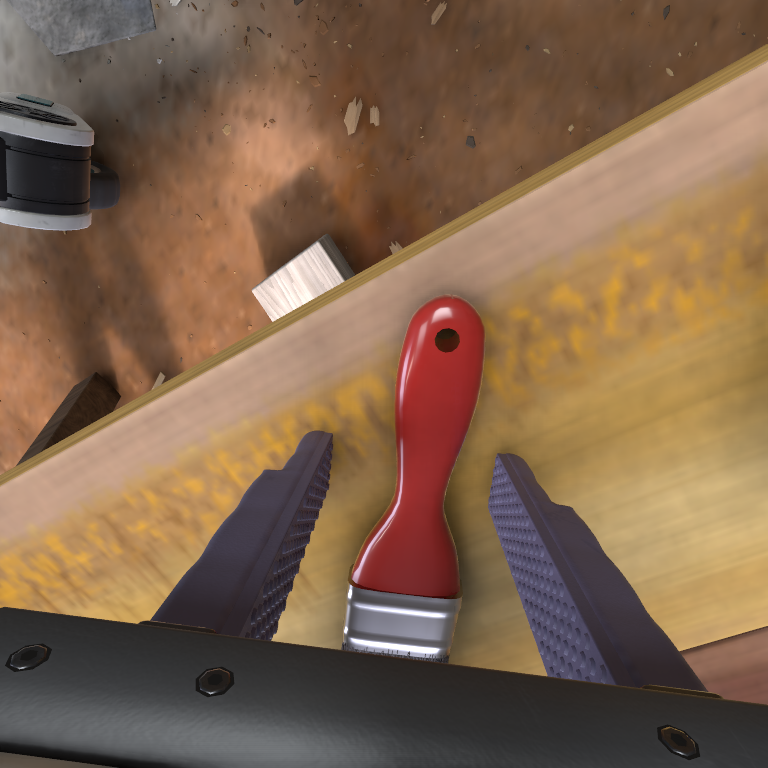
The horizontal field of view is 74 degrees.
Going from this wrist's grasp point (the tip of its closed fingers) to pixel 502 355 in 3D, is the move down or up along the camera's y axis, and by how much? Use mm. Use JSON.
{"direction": "up", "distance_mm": 46}

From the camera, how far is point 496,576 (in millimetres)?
233

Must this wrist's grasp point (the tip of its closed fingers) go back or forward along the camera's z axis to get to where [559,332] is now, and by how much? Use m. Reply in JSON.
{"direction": "back", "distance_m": 0.021}

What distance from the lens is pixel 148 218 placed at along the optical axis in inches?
38.21

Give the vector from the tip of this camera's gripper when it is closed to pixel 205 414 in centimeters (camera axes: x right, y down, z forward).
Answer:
(-8.4, -2.2, 0.3)

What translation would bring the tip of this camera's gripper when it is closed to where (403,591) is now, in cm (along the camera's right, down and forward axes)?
(-0.3, 5.5, 1.4)

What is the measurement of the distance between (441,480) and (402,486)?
0.051 ft

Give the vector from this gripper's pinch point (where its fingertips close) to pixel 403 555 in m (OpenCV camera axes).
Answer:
(-0.003, 0.037, 0.007)

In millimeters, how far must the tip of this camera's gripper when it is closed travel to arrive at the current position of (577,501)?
72

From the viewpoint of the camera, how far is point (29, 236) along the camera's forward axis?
100.0 cm

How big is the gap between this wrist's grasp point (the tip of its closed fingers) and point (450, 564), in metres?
0.046

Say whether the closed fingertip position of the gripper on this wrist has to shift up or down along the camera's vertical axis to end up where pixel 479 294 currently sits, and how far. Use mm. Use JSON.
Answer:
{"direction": "up", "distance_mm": 67}

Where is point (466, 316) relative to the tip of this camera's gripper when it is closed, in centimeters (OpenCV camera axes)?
(1.7, -5.8, -3.4)

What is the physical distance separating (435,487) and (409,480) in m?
0.011

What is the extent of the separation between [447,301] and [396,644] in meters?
0.159

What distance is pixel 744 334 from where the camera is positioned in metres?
0.180

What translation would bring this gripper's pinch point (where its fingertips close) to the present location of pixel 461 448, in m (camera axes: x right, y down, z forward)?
(0.021, -0.009, 0.002)

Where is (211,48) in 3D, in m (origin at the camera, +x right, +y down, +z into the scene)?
(-0.289, -0.562, 0.850)

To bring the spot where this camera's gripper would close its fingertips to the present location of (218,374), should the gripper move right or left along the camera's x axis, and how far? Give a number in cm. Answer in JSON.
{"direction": "left", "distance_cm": 7.6}

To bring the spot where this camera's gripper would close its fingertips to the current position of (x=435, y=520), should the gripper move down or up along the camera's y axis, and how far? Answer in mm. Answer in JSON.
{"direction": "down", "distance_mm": 20}
